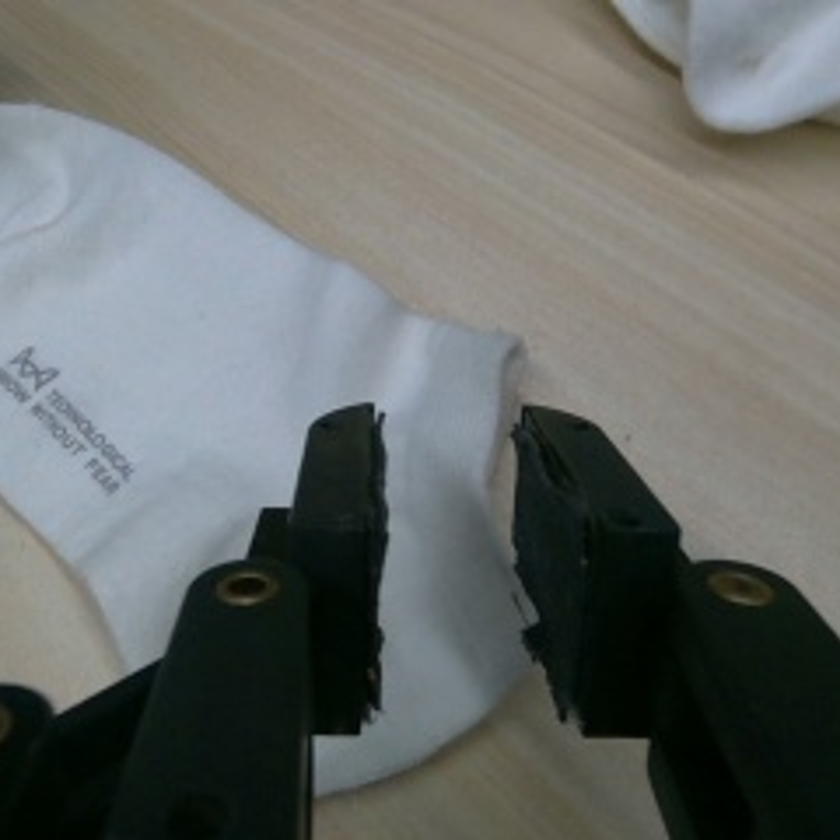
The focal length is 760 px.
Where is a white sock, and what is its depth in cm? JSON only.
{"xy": [117, 337], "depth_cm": 16.3}
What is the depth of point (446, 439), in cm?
13.0
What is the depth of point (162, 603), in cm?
12.5
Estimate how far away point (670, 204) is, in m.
0.164
